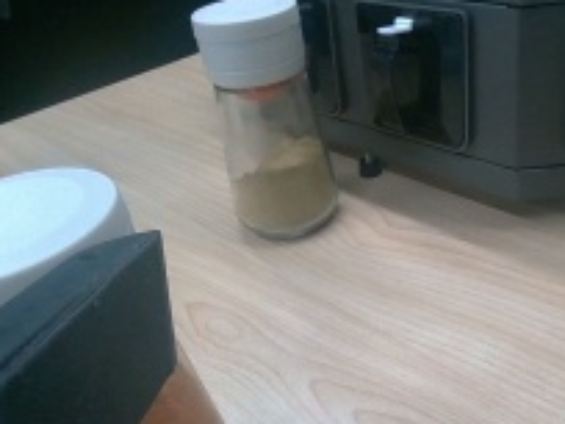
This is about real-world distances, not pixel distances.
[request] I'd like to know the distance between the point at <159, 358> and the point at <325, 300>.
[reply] 9.7 inches
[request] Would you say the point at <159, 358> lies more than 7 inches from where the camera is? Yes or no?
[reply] no
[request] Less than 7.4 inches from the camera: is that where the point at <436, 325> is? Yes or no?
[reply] no
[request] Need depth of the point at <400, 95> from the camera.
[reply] 14.0 inches
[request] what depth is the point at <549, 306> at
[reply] 11.5 inches
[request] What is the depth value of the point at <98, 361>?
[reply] 3.2 inches
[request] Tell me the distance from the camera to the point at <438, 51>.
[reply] 13.2 inches
